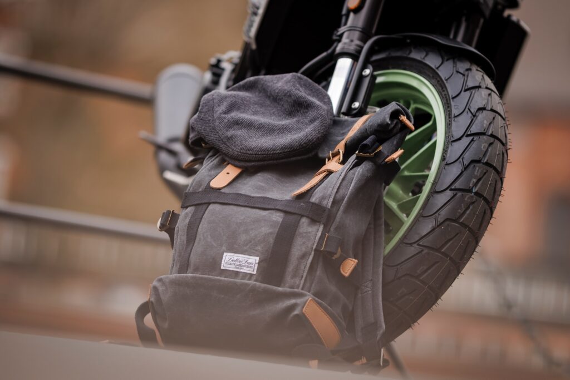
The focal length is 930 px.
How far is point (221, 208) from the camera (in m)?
1.42
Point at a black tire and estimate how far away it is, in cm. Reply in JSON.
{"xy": [450, 189], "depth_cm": 147.0}
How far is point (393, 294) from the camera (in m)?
1.46
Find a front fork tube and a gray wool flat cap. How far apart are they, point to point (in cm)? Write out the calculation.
Front fork tube: at (340, 82), depth ≈ 160.9 cm
Gray wool flat cap: at (264, 119), depth ≈ 150.0 cm
Difference in the image plane ≈ 14.9 cm
Depth difference = 160.9 - 150.0 = 10.9 cm
Distance = √(difference in the image plane² + depth difference²) = √(14.9² + 10.9²) = 18.5 cm
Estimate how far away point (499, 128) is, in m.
1.50
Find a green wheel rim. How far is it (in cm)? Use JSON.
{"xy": [413, 148], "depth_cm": 167.8}
